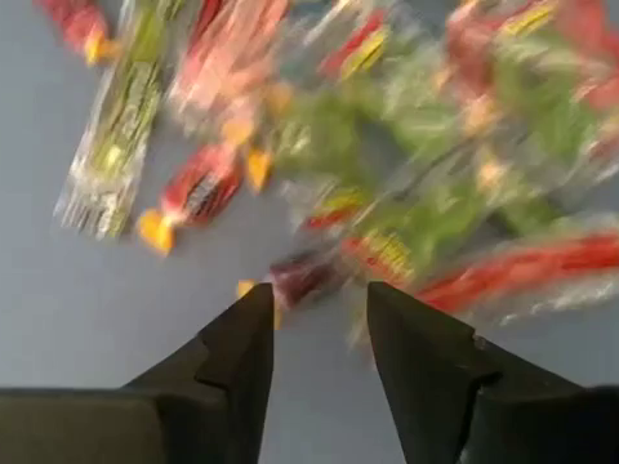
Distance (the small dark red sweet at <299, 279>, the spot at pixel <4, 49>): 14.9 centimetres
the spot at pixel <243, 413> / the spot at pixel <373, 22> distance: 13.2 centimetres
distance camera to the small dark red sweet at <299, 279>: 14.8 centimetres
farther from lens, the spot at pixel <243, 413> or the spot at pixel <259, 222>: the spot at pixel <259, 222>
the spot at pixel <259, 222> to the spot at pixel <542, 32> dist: 11.5 centimetres
